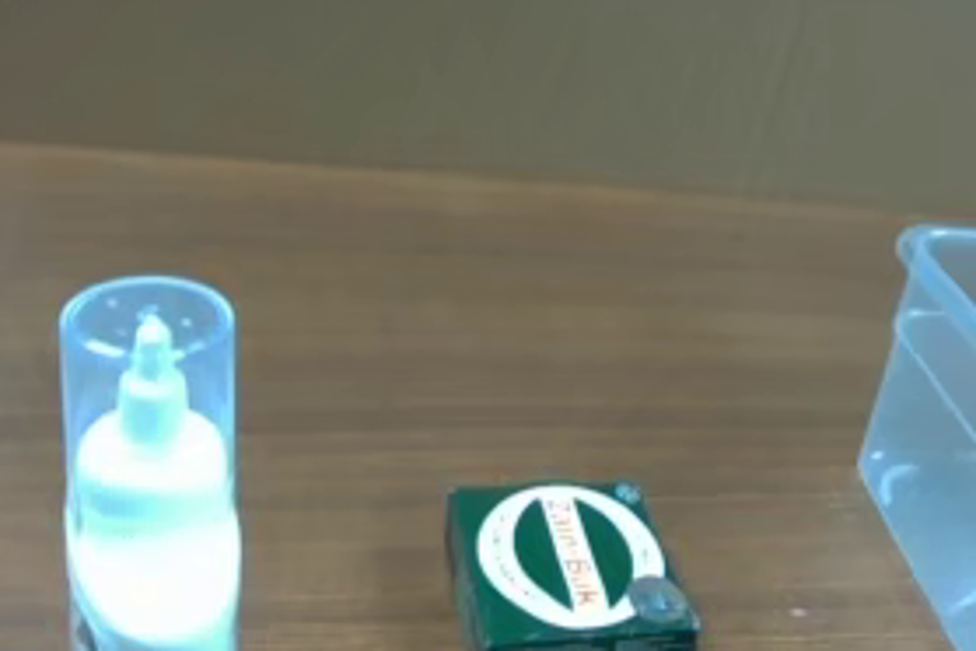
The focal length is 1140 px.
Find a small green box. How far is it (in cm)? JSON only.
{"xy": [578, 614], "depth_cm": 31.8}
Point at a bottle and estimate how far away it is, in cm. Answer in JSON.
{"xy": [152, 526], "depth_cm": 20.1}
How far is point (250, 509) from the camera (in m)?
0.365
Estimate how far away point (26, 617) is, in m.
0.313
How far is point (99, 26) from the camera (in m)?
0.543
